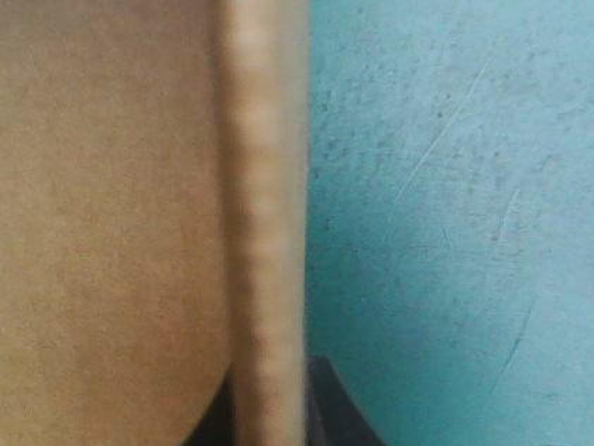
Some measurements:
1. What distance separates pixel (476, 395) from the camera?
12.0 inches
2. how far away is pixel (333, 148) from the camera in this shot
13.1 inches
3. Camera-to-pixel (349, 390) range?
12.4 inches
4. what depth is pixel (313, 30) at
13.6 inches
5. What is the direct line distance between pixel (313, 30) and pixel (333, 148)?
2.4 inches
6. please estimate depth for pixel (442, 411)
12.1 inches
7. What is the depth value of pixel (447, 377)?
12.2 inches
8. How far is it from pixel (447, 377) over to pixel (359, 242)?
2.8 inches
